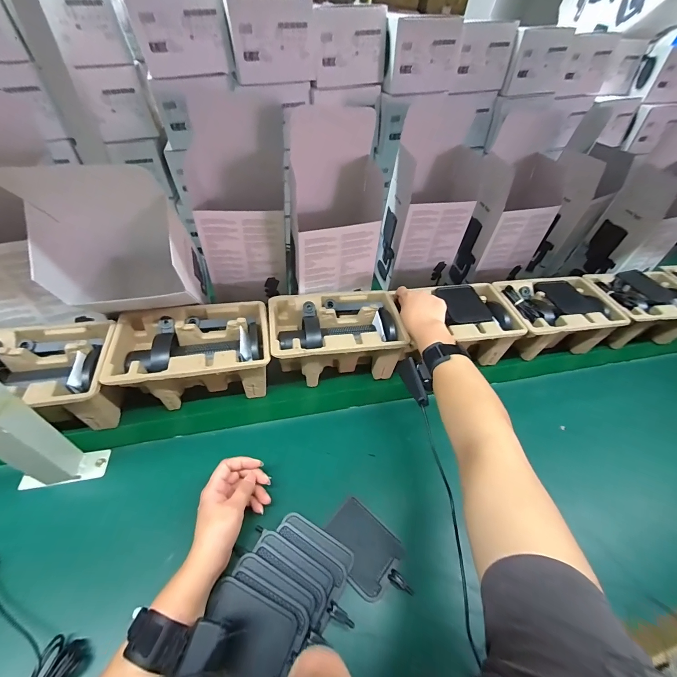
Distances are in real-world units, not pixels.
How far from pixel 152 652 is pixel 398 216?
707 mm

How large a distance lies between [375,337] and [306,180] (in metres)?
0.32

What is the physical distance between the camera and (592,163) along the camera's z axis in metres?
0.68

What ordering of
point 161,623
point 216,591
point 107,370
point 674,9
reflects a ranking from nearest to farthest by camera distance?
point 161,623
point 216,591
point 107,370
point 674,9

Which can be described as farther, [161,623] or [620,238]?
[620,238]

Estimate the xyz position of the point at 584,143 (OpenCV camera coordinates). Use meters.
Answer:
(0.572, -0.454, 0.734)

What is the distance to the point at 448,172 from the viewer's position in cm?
67.0

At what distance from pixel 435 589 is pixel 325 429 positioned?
244mm

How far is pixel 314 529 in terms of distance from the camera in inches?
15.59

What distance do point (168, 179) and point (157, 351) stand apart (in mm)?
438

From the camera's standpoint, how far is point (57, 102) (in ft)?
1.85

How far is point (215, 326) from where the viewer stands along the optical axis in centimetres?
53.8

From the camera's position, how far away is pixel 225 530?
1.151 feet

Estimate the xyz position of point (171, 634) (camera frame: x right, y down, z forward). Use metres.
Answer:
(-0.157, 0.277, 0.296)

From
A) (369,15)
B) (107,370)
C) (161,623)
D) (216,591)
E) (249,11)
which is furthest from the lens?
(369,15)

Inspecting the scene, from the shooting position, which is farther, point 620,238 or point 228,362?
point 620,238

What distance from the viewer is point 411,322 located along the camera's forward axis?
508 millimetres

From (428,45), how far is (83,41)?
627mm

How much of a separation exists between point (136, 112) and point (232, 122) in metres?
0.20

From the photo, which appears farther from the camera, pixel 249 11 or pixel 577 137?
pixel 577 137

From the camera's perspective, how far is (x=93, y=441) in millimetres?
460

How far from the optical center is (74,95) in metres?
0.56

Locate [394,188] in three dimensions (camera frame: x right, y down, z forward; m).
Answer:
(0.116, -0.313, 0.660)
